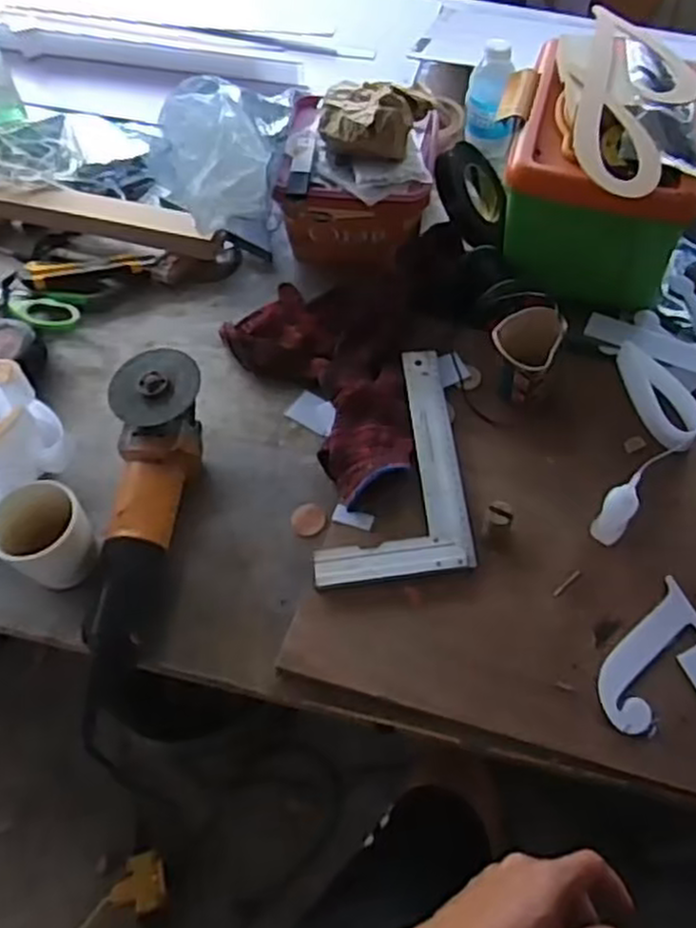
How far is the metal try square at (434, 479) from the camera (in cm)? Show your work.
Endpoints: (406, 352), (406, 578)
True span ≈ 23.0 cm
Apparent span = 578 − 352 = 226 px
Focal length ≈ 750 px
Depth = focal length × true span ÷ apparent span = 750 × 23.0 ÷ 226 = 76.3 cm
